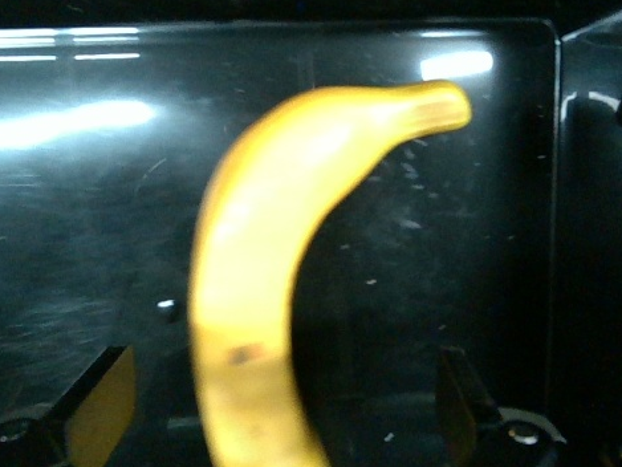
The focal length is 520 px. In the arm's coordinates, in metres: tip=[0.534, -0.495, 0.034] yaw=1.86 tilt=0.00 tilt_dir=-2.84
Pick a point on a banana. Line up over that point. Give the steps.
Banana: at (305, 155)
Spot straight below the gripper: (284, 376)
Offset right in the picture ≈ 0.008 m
Offset up in the picture ≈ 0.071 m
Picture right, in the arm's axes = (cos(yaw), sin(yaw)) = (cos(1.86), sin(1.86)) = (-0.285, 0.958)
Picture up, in the arm's axes = (-sin(yaw), cos(yaw)) = (-0.958, -0.285)
Move = offset right · picture right + offset up · picture up = 0.008 · (-0.285, 0.958) + 0.071 · (-0.958, -0.285) = (-0.070, -0.013) m
Goal = tip + move = (0.534, -0.495) + (-0.070, -0.013) = (0.464, -0.508) m
Distance to move = √((-0.070)² + (-0.013)²) = 0.071 m
Already lined up (within 0.02 m)? 0.071 ≥ 0.02, so no
